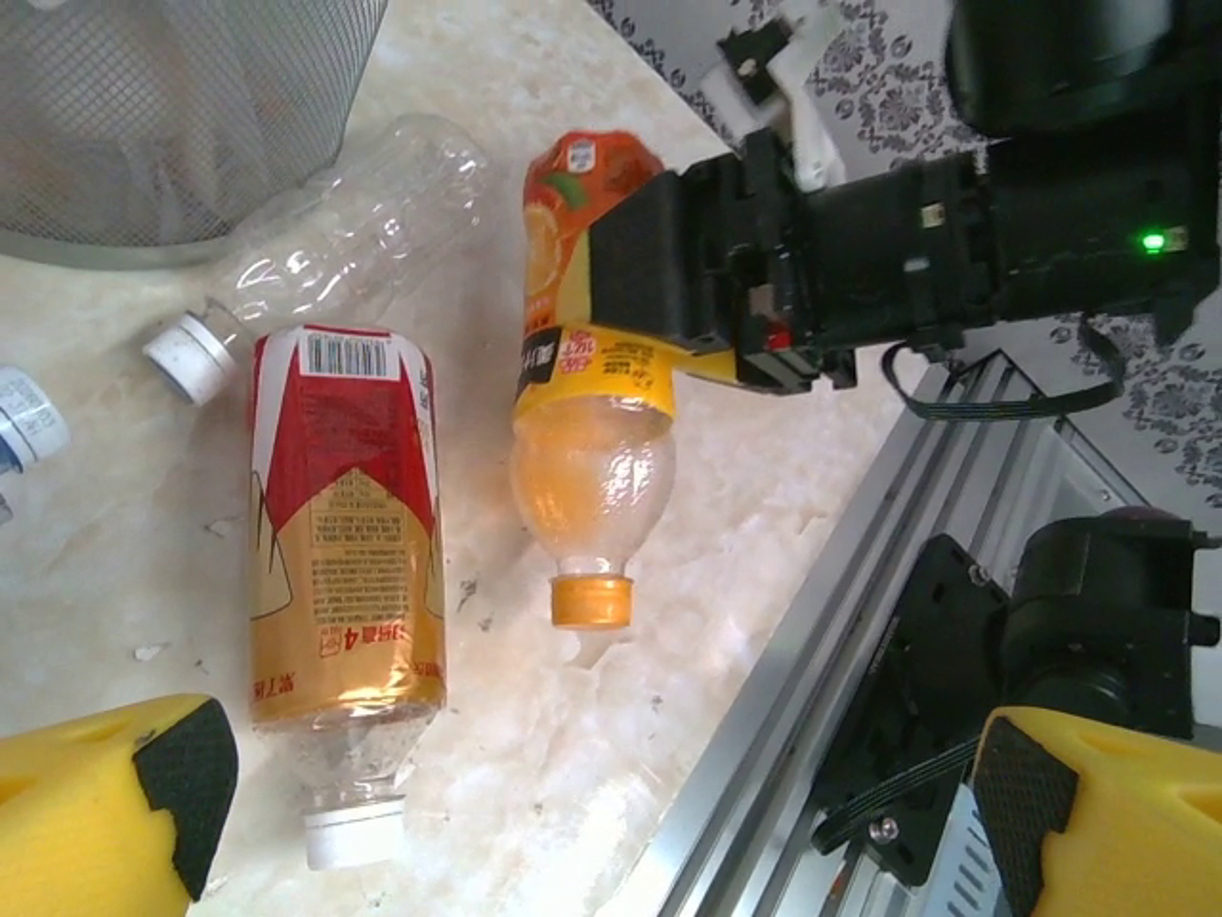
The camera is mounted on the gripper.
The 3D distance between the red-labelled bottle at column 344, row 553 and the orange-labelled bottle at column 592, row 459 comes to 4 inches.
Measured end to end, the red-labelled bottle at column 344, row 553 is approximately 7 inches.
